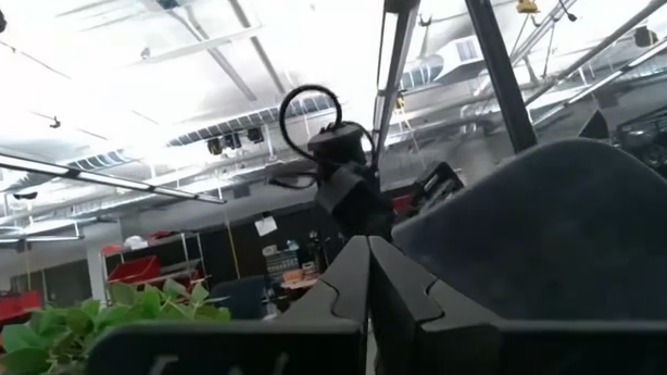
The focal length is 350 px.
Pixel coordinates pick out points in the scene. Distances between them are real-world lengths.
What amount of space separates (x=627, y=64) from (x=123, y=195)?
6717mm

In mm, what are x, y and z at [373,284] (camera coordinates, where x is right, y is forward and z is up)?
(10, 89, -25)

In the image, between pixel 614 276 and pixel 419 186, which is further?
pixel 419 186

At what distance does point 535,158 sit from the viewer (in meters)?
0.17

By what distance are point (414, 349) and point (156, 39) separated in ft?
11.93

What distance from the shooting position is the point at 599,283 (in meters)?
0.17

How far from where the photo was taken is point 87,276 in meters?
4.62

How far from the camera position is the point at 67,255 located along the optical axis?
15.304 feet

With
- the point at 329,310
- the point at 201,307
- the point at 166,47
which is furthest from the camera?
the point at 166,47

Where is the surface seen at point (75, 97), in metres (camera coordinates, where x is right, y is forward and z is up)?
(-2.542, 3.466, 0.888)

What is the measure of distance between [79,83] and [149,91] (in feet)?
2.00

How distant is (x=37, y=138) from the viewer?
391.6 centimetres

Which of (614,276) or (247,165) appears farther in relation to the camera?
(247,165)

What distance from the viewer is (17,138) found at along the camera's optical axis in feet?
12.50

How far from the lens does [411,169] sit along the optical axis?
5161 millimetres

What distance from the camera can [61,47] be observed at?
2869 millimetres

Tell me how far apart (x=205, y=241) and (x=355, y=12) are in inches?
146.24

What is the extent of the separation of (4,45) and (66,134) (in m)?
1.51

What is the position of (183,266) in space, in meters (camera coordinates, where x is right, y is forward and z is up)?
(-2.113, 4.920, -1.117)

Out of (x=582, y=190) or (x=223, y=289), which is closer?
(x=582, y=190)

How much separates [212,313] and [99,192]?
544.7 centimetres

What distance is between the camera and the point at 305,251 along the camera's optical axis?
202.45 inches

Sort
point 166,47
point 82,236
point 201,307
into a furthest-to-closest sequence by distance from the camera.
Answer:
point 82,236, point 166,47, point 201,307
